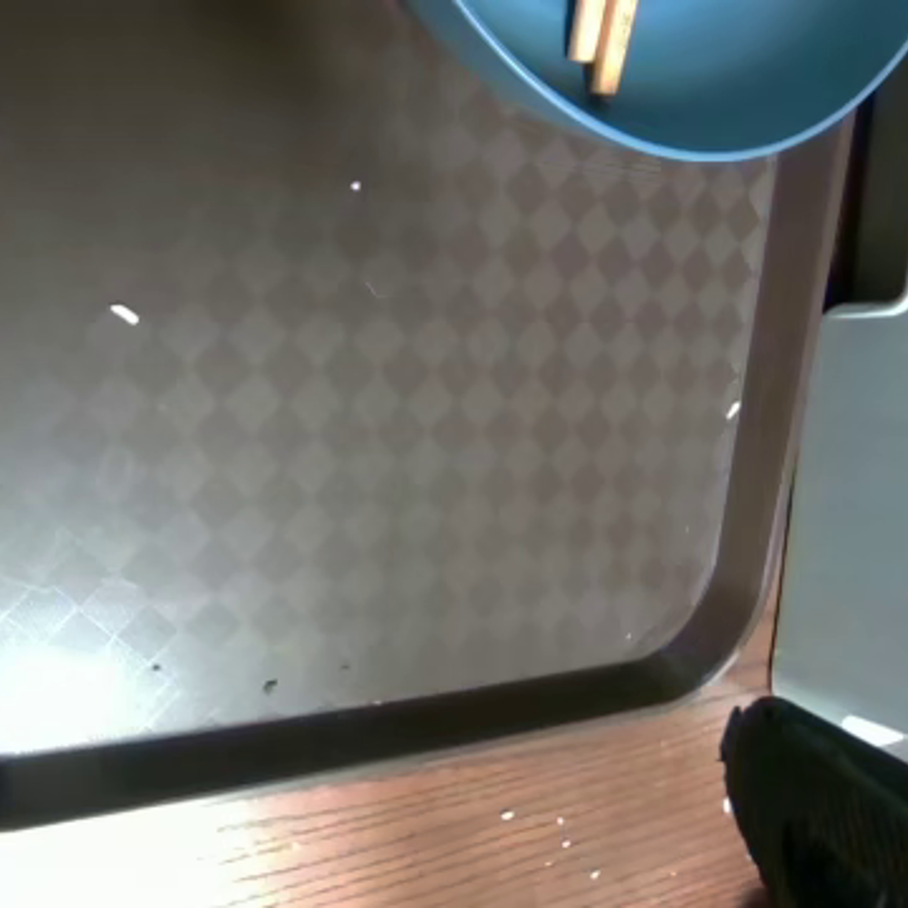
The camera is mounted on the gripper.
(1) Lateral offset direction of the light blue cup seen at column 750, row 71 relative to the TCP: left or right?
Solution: Should be right.
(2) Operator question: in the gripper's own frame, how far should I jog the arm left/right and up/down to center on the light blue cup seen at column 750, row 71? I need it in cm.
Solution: The gripper should go 11.6 cm right and 6.8 cm up.
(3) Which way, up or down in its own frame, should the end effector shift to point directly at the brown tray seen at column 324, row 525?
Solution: In the gripper's frame, pointing straight at the brown tray seen at column 324, row 525 requires the gripper to move down.
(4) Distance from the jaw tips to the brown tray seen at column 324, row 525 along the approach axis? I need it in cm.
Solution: 12.8 cm along the approach axis.
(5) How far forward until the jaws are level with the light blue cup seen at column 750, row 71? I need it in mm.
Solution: Roughly 185 mm.
